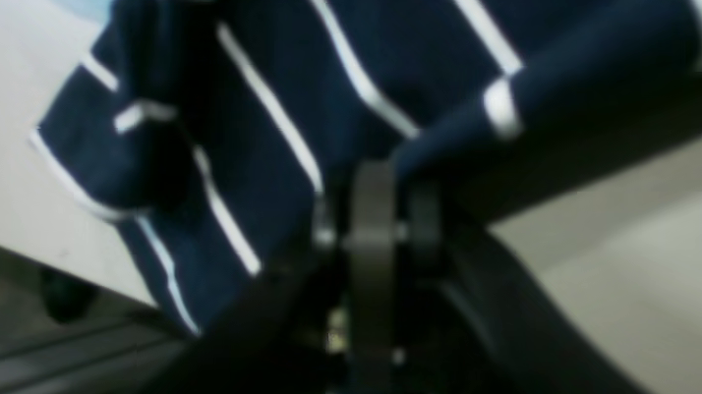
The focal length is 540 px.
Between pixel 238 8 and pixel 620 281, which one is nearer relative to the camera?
pixel 620 281

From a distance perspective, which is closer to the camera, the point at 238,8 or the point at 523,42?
the point at 523,42

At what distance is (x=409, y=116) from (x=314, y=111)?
0.090 feet

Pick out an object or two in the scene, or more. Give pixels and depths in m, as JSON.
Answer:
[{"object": "shirt", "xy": [399, 6], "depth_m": 0.119}]

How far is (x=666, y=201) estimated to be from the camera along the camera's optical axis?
0.093 m

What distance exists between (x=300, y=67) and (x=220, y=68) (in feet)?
0.087

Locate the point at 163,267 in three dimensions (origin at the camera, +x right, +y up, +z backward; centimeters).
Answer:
(-5.5, -2.1, -16.4)

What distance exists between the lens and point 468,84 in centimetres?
11.4

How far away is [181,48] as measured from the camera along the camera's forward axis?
14.6 cm

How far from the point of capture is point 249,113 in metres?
0.148

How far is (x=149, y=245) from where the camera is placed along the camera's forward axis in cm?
16.6

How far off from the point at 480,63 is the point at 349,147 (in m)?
0.036

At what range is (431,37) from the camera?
0.381 ft

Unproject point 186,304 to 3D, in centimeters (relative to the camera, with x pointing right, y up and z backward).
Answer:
(-4.8, -3.2, -16.0)

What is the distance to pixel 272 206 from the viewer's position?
5.71 inches

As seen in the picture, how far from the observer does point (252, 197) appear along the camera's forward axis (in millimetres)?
149

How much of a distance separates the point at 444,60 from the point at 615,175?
4.2 cm
